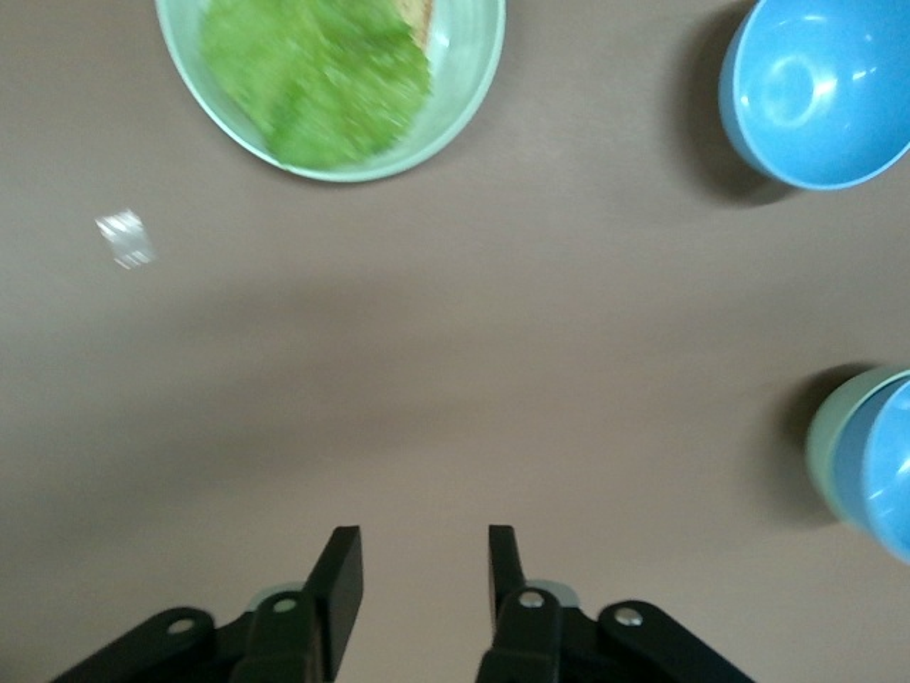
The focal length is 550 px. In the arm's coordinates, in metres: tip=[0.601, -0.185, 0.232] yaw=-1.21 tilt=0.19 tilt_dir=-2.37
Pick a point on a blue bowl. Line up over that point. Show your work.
Blue bowl: pixel (887, 468)
Going straight down, the gripper lands at: (419, 348)
Offset right in the picture ≈ 0.368 m
Offset up in the picture ≈ -0.111 m
Picture right, in the arm's axes = (cos(yaw), sin(yaw)) = (cos(-1.21), sin(-1.21)) = (0.353, -0.936)
Picture up, in the arm's axes = (-sin(yaw), cos(yaw)) = (0.936, 0.353)
Move = offset right * picture right + offset up * picture up = 0.368 * (0.353, -0.936) + (-0.111) * (0.936, 0.353) = (0.026, -0.384) m
New position = tip + move = (0.601, -0.185) + (0.026, -0.384) = (0.627, -0.569) m
Distance to move = sqrt(0.026^2 + (-0.384)^2) = 0.385 m
Lined up to begin with (within 0.02 m)? 0.385 >= 0.02, so no
